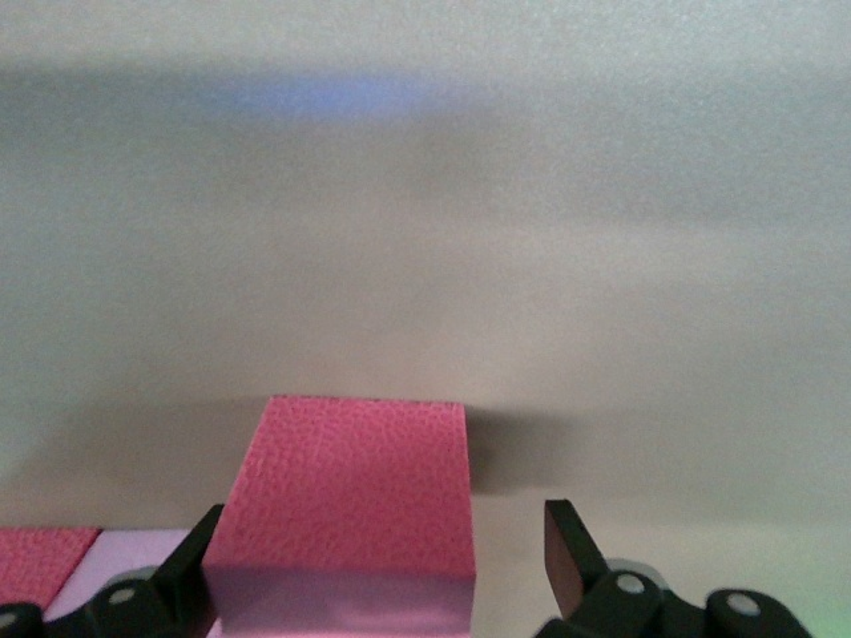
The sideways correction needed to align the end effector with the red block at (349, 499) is 0.9cm left.
